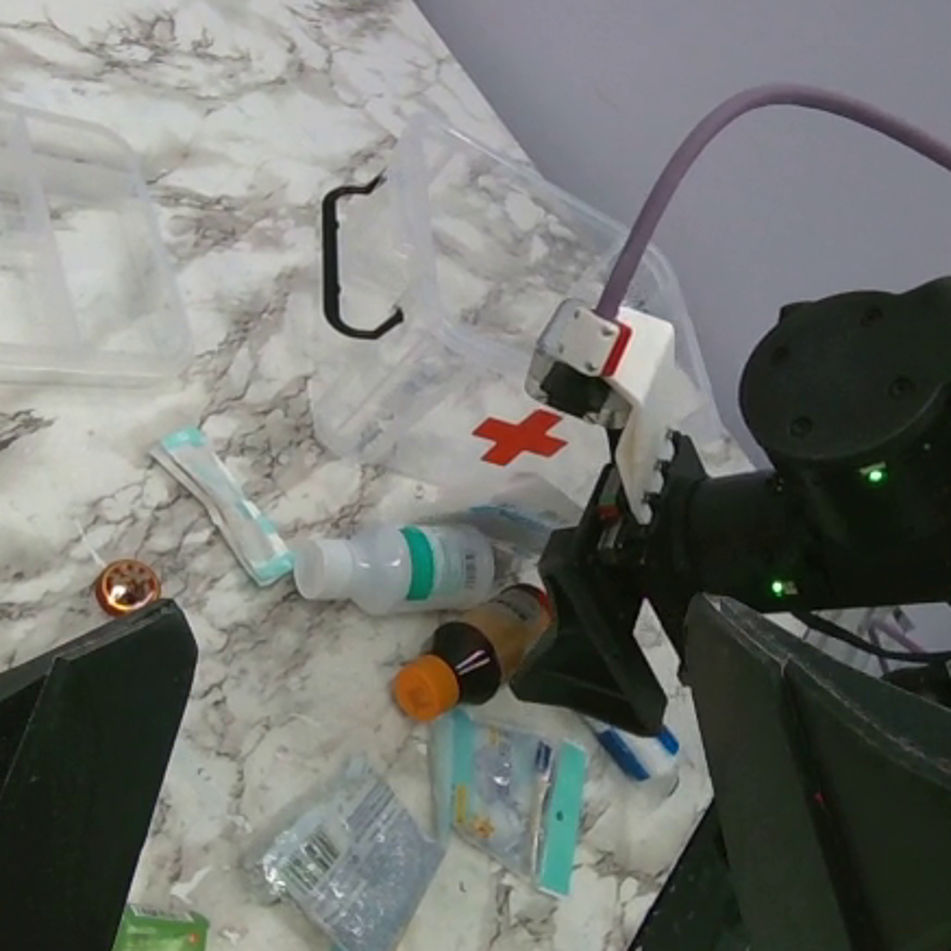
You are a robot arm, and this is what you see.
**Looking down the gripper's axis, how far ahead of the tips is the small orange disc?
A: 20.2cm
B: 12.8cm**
B: 12.8cm

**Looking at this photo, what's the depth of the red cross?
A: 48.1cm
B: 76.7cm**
A: 48.1cm

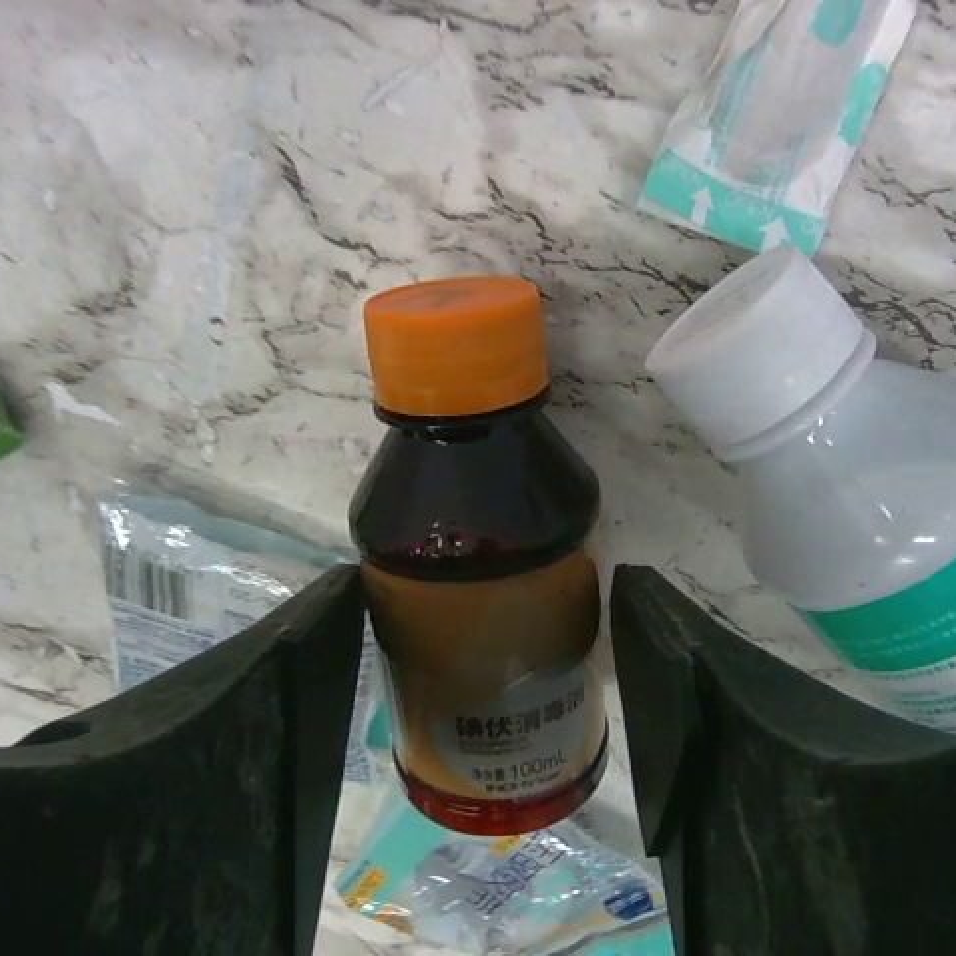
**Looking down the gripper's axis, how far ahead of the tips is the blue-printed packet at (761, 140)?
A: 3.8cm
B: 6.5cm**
A: 3.8cm

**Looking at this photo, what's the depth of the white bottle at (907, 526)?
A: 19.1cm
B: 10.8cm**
B: 10.8cm

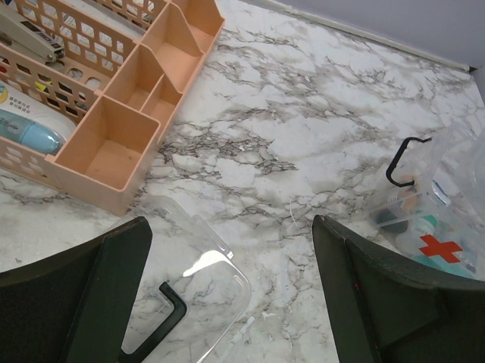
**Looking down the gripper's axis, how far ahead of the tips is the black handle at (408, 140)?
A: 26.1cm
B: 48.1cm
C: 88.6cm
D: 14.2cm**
A: 26.1cm

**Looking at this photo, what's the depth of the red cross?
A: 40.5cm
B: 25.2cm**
A: 40.5cm

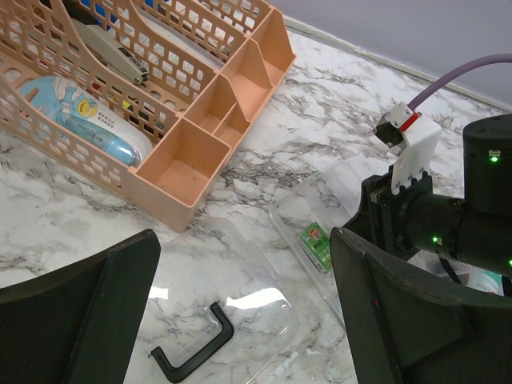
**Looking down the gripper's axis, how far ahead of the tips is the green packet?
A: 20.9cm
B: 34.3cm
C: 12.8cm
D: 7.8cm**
C: 12.8cm

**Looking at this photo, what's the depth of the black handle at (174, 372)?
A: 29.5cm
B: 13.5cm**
A: 29.5cm

